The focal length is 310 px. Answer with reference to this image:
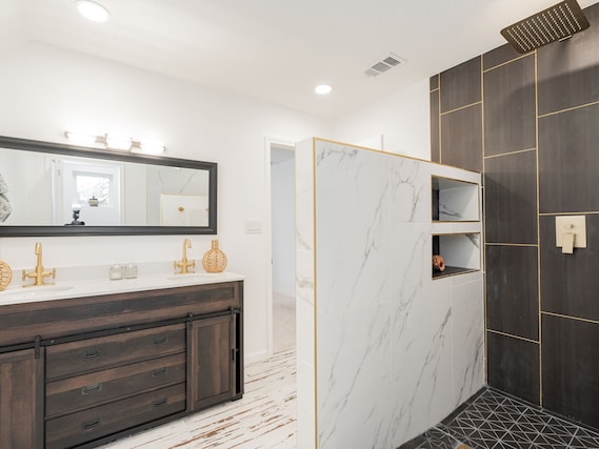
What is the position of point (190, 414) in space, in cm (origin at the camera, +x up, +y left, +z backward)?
(-136, 78, -216)

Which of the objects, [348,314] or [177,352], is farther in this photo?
[177,352]

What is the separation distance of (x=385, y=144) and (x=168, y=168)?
2208mm

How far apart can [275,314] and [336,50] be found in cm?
377

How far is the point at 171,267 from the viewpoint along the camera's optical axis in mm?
2607

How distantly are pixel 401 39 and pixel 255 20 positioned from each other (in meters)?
1.06

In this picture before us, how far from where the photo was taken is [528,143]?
231cm

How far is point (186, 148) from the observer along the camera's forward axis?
2750mm

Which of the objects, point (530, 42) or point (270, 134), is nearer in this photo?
point (530, 42)

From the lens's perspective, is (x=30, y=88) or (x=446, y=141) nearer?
(x=30, y=88)

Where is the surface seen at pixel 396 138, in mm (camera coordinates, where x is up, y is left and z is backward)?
(895, -997, -3237)

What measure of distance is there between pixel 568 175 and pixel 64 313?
3.28 m

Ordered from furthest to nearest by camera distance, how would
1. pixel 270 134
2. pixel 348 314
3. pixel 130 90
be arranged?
pixel 270 134
pixel 130 90
pixel 348 314

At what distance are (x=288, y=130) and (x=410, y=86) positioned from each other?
1.31 m

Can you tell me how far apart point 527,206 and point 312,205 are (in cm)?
178

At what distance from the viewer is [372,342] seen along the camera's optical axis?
1741 mm

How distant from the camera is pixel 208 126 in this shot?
2.89m

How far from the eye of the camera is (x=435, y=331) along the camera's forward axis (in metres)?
2.11

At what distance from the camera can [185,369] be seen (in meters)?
2.14

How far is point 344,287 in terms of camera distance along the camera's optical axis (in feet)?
5.35

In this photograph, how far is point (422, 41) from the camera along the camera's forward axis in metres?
2.31

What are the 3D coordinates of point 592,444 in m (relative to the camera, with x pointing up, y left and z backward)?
(-1.29, -1.71, -1.88)

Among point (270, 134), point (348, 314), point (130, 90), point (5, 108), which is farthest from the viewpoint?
point (270, 134)
